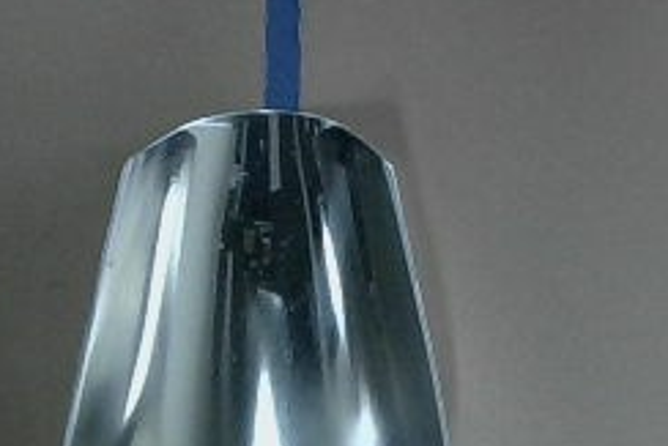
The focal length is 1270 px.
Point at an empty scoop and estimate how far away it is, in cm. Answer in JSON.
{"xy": [253, 433], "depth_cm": 31.8}
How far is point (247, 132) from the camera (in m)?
0.335
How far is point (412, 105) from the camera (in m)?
0.346
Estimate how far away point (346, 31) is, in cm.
34.7
